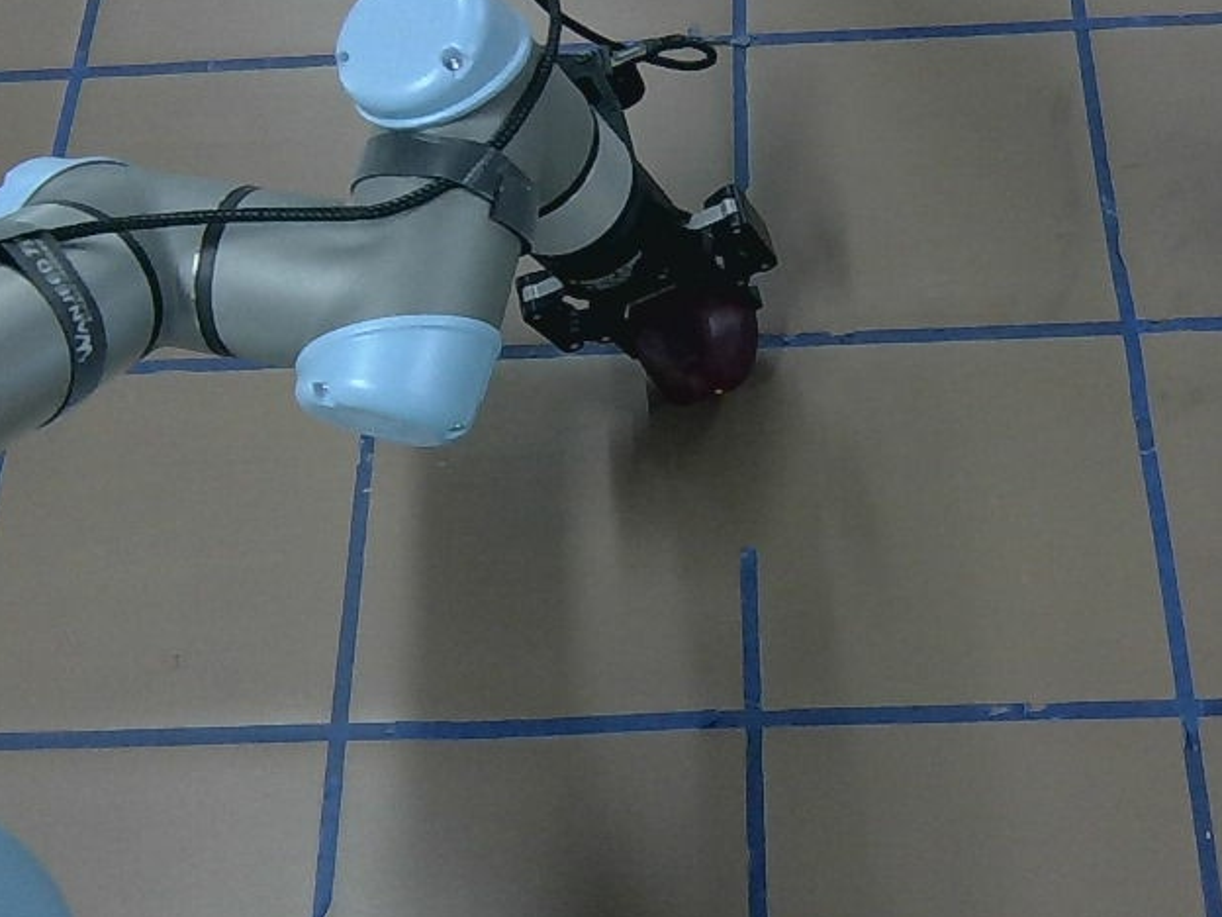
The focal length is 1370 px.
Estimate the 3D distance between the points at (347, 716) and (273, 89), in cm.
45.7
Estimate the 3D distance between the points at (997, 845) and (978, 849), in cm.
1.1
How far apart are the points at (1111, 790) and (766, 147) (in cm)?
46.6
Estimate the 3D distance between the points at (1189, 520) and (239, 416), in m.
0.597
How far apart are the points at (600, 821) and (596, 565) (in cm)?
14.8
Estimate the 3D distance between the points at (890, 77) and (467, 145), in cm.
46.8
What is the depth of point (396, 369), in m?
0.540
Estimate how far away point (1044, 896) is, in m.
0.740
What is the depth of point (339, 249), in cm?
55.6
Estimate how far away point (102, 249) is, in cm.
52.6
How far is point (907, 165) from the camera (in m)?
0.934
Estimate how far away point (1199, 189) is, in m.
0.912
